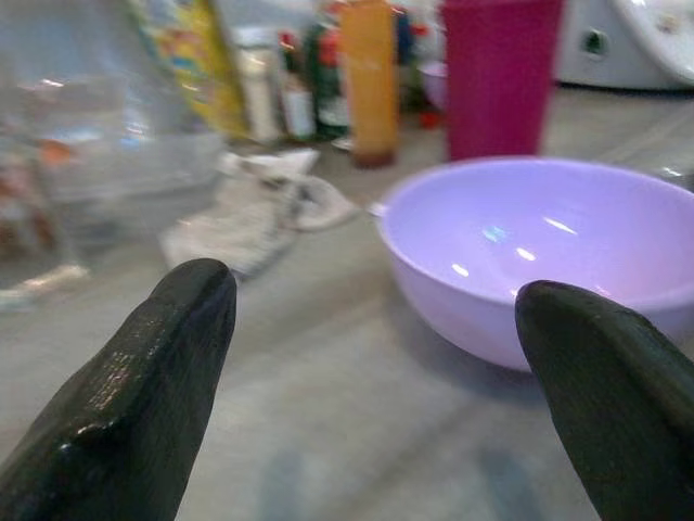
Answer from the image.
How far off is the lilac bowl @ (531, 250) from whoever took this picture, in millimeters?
roughly 250 mm
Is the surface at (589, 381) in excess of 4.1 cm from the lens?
yep
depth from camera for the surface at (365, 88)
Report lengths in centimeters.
roughly 41.8 cm
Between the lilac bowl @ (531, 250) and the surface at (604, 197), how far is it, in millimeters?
roughly 46 mm
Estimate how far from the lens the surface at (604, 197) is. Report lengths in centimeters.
roughly 23.2 cm
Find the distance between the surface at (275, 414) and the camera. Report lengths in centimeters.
roughly 19.1 cm
